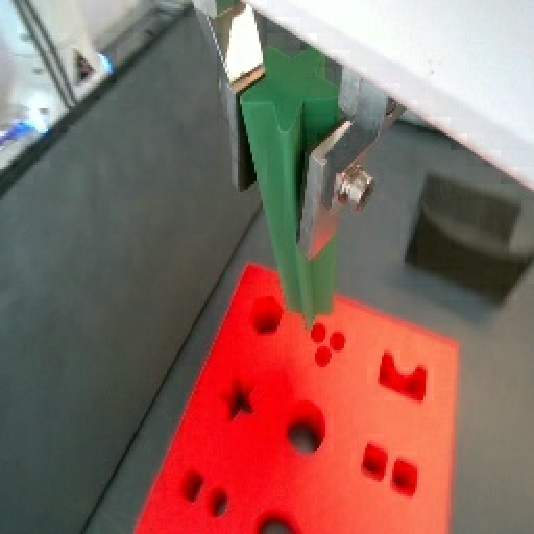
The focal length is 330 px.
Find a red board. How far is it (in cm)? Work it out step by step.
Location: (343, 426)
Edges: (190, 399), (452, 411)
Apparent span = √((452 - 190)² + (411 - 399)²) = 262 px
Physical span ≈ 24.2 cm
Depth = focal length × physical span / apparent span = 330 × 24.2 / 262 = 30.5 cm
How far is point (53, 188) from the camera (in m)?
0.32
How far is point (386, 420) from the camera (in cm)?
29.2
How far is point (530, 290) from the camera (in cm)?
40.1
